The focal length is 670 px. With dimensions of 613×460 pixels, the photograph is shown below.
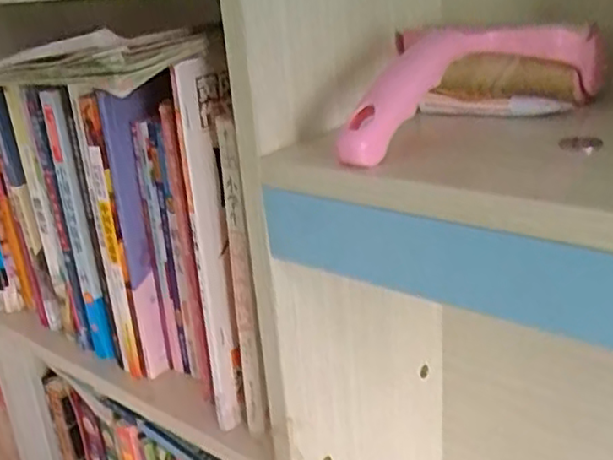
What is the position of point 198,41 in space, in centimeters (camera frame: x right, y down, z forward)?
(-6.0, -10.4, 37.1)

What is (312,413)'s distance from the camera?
0.422 meters

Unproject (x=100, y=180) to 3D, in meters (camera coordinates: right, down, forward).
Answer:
(-0.154, -0.037, 0.501)

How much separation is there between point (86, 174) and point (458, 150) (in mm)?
285

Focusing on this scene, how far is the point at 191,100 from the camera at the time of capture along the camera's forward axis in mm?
387

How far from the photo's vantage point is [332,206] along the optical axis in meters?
0.321

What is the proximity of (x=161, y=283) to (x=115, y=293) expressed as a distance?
4.0 centimetres

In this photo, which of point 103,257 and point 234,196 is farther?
point 103,257

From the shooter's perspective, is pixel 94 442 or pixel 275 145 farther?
pixel 94 442

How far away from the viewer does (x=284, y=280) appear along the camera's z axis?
1.257ft

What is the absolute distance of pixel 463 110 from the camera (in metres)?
0.385

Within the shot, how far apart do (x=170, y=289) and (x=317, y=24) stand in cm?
25.2

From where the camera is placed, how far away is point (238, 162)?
36.8cm

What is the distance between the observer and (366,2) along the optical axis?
39.5 centimetres

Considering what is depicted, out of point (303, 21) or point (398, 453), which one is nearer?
point (303, 21)

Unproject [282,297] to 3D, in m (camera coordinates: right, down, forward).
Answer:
(-0.014, 0.039, 0.385)

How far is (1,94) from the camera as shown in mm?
567

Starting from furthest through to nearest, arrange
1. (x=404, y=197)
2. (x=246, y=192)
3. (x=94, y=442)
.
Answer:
(x=94, y=442) > (x=246, y=192) > (x=404, y=197)

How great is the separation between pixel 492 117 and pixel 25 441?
683mm

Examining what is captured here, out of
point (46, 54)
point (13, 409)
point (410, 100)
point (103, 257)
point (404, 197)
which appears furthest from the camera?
point (13, 409)

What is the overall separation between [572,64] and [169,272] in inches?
12.56

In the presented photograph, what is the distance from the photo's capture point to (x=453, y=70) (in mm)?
394

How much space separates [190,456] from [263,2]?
37.8cm
